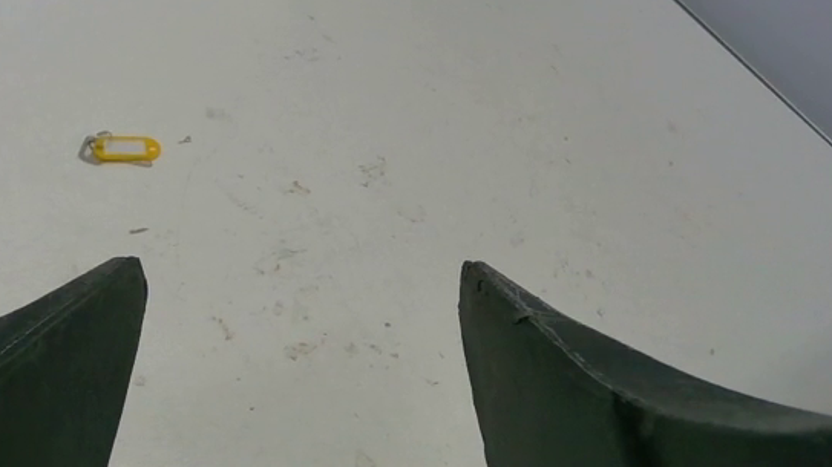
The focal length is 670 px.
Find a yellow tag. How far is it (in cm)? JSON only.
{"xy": [124, 149], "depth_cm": 50.2}
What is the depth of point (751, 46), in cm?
81.8
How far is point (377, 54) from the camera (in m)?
0.636
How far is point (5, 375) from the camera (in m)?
0.086
